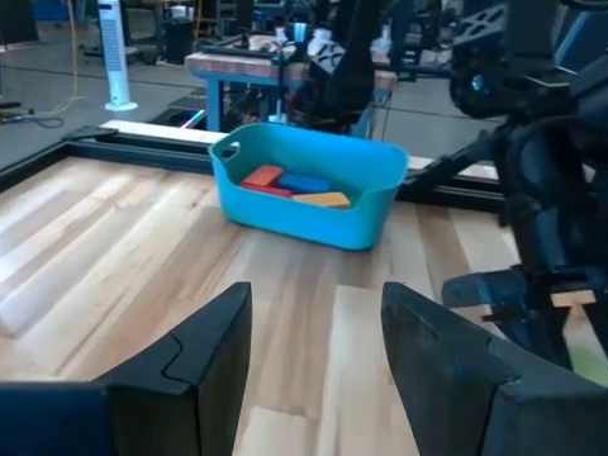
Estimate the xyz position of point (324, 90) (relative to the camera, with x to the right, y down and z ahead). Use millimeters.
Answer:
(24, -166, 499)

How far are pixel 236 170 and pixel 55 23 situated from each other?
18.882 ft

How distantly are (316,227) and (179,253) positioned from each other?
0.14 meters

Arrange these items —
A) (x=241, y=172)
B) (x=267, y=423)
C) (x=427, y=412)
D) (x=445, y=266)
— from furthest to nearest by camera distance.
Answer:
1. (x=241, y=172)
2. (x=445, y=266)
3. (x=267, y=423)
4. (x=427, y=412)

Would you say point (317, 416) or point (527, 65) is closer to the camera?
point (317, 416)

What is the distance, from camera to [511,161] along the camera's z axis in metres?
0.30

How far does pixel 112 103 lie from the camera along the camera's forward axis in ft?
12.28

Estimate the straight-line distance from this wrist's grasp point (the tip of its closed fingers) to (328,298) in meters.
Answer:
0.26

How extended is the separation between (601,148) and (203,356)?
0.990 ft

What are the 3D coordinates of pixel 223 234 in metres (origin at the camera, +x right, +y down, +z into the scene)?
(-0.087, 0.008, 0.437)

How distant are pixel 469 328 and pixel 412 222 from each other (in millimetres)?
435

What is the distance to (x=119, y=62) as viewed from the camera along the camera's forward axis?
3.57 meters

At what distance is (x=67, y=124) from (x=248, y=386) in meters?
3.56

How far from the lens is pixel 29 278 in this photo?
346 mm

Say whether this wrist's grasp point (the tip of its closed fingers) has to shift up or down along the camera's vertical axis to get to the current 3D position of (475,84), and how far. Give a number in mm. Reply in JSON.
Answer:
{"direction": "up", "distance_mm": 131}

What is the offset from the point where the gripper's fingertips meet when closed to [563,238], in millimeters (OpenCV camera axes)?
(164, -13, 165)

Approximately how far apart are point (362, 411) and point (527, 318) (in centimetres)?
12.3

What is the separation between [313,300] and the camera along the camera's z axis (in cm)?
35.8

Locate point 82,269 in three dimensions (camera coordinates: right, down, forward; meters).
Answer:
(-0.202, 0.038, 0.364)

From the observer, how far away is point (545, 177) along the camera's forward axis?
283 millimetres

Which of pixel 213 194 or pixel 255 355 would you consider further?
pixel 213 194

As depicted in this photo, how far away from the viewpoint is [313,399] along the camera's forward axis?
0.27m

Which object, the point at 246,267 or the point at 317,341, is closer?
the point at 317,341

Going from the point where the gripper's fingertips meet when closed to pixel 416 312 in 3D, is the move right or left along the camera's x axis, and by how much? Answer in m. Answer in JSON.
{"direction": "right", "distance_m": 0.019}

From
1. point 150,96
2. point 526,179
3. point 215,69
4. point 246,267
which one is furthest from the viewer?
point 150,96

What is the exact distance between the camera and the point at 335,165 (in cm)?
52.0

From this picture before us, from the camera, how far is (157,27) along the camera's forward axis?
505.4 centimetres
